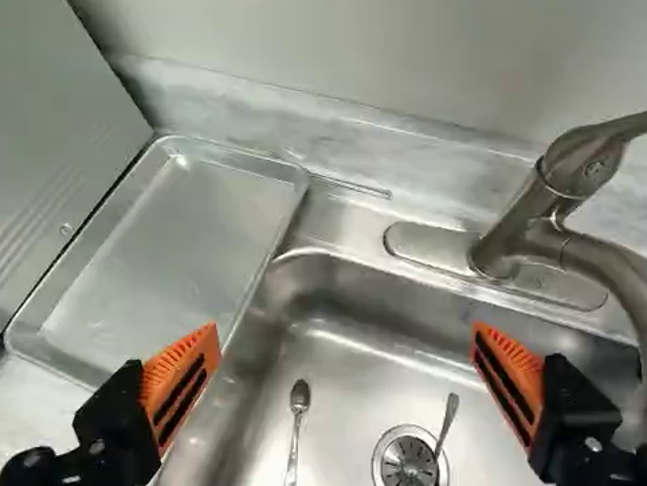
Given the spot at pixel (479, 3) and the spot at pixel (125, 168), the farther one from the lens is the spot at pixel (125, 168).
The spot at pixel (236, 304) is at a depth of 358 mm.
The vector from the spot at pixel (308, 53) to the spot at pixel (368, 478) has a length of 558 mm.
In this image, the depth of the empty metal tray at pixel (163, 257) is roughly 397 mm.
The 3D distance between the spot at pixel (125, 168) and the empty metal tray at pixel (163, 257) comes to 141 mm.
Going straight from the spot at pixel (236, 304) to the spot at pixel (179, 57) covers 314 mm.
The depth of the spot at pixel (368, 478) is 445 mm.
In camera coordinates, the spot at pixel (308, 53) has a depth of 348 mm.
